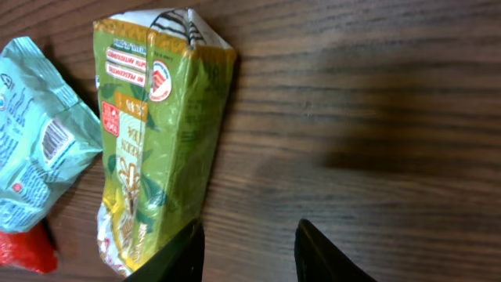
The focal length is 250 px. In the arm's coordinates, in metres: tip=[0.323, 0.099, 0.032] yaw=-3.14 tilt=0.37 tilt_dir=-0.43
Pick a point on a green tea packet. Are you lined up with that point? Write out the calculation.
Green tea packet: pixel (166, 59)
Going straight down, the gripper lands at: (274, 187)
Gap right in the picture ≈ -0.032 m
Gap up in the picture ≈ 0.062 m
Picture right, in the arm's axes = (cos(yaw), sin(yaw)) = (cos(-3.14), sin(-3.14)) = (-1.000, -0.002)
Picture up, in the arm's axes = (-sin(yaw), cos(yaw)) = (0.002, -1.000)
Move = gap right × picture right + gap up × picture up = -0.032 × (-1.000, -0.002) + 0.062 × (0.002, -1.000) = (0.032, -0.062) m
Goal = tip + move = (0.323, 0.099) + (0.032, -0.062) = (0.355, 0.037) m
Length of the move = √(0.032² + (-0.062)²) = 0.070 m
Lined up (within 0.02 m)? 0.070 ≥ 0.02, so no
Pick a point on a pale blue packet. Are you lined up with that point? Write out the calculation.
Pale blue packet: pixel (49, 124)
Going straight down, the gripper lands at: (274, 187)
Gap right in the picture ≈ -0.129 m
Gap up in the picture ≈ 0.027 m
Picture right, in the arm's axes = (cos(yaw), sin(yaw)) = (cos(-3.14), sin(-3.14)) = (-1.000, -0.002)
Picture up, in the arm's axes = (-sin(yaw), cos(yaw)) = (0.002, -1.000)
Move = gap right × picture right + gap up × picture up = -0.129 × (-1.000, -0.002) + 0.027 × (0.002, -1.000) = (0.129, -0.027) m
Goal = tip + move = (0.323, 0.099) + (0.129, -0.027) = (0.452, 0.072) m
Length of the move = √(0.129² + (-0.027)²) = 0.132 m
Lined up (within 0.02 m)? 0.132 ≥ 0.02, so no
